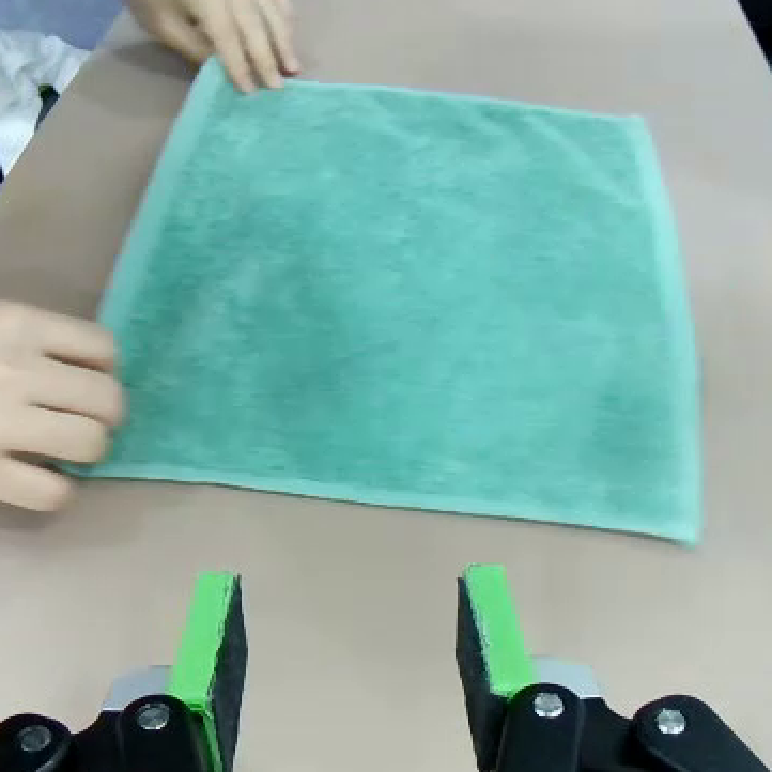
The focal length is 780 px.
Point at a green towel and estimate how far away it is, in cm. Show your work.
Pixel: (388, 296)
Edge pixels: (119, 264), (690, 328)
Size in pixels = sqrt((690 - 119)^2 + (328 - 264)^2) = 575 px
Real size: about 34.4 cm
Distance from the camera = focal length * real size / size in pixels = 780 * 34.4 / 575 = 46.7 cm
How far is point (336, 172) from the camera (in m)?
0.495
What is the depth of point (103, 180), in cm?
49.7
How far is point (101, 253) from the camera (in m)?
0.460
